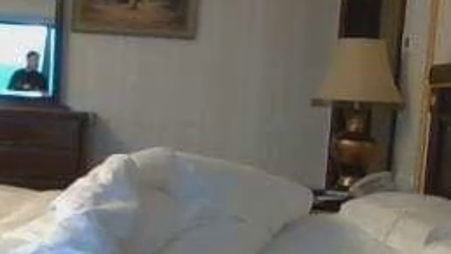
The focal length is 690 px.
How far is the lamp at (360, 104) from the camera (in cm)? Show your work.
True size ≈ 54.6 cm
Opposite edges: (345, 39), (373, 157)
Size in the image = sqrt((373 - 345)^2 + (157 - 39)^2) = 121 px
Depth = focal length * true size / size in the image = 690 * 54.6 / 121 = 311.4 cm
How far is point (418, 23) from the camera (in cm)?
305.7
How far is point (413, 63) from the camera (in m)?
3.094
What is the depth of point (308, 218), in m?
2.467
